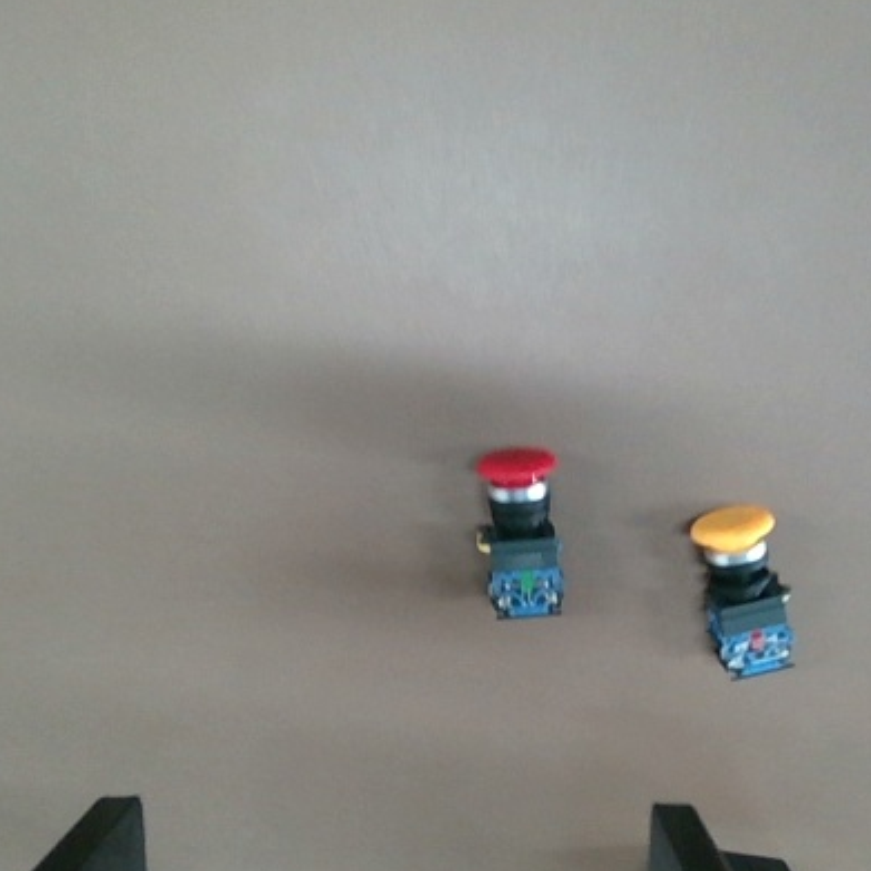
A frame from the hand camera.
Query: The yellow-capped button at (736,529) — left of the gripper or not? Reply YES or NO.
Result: NO.
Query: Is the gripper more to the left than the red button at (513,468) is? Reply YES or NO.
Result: YES.
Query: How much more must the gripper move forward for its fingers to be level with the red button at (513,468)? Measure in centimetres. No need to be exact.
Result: 24 cm.
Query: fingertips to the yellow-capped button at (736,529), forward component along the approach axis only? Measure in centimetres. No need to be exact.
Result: 25 cm.
